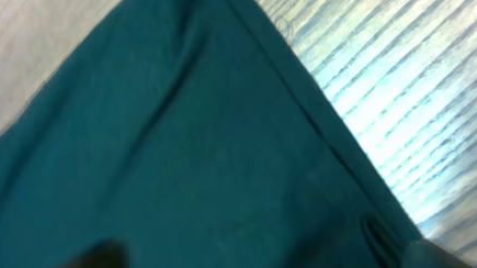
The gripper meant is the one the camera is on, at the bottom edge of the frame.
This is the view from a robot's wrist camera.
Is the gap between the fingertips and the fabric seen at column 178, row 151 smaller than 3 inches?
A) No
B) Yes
A

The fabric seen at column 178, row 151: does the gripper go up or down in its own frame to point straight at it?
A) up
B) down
B

